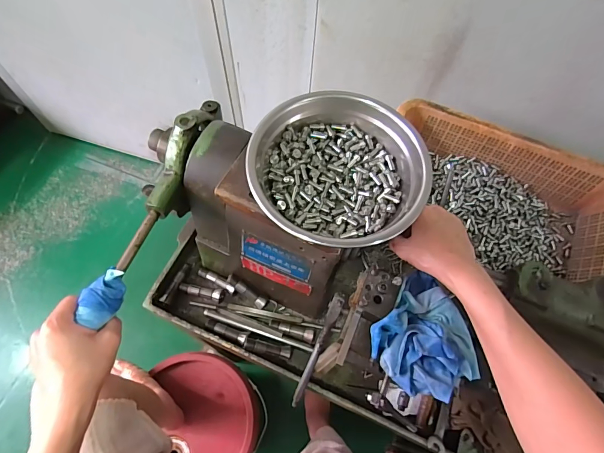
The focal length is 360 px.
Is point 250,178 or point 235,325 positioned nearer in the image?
point 250,178

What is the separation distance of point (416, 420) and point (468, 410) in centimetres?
8.0

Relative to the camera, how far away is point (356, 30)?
69.7 cm

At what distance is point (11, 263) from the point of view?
1352mm

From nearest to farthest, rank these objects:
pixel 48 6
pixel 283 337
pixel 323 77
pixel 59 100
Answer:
pixel 283 337
pixel 323 77
pixel 48 6
pixel 59 100

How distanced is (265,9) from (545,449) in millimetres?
802

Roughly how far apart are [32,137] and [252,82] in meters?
1.277

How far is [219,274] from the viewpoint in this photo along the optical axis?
62.4 cm

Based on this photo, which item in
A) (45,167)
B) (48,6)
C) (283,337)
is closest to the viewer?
(283,337)

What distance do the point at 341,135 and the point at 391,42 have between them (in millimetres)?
414

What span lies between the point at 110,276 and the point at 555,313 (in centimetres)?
47.8

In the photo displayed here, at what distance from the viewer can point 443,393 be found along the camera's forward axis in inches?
14.34

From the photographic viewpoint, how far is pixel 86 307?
355 millimetres

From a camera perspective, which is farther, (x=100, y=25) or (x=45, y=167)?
(x=45, y=167)

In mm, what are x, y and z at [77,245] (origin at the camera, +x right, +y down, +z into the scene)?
(-871, 73, 1395)

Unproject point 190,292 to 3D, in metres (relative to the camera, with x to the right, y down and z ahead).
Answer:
(-0.191, 0.112, 0.614)

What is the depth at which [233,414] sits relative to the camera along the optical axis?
83.0 centimetres

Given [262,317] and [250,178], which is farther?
[262,317]

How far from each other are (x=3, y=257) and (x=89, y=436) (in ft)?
4.307

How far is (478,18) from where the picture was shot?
0.589 meters

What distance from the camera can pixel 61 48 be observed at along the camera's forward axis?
1.099 meters

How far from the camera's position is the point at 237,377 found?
863mm

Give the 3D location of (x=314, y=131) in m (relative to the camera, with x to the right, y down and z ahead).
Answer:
(0.014, -0.103, 0.390)
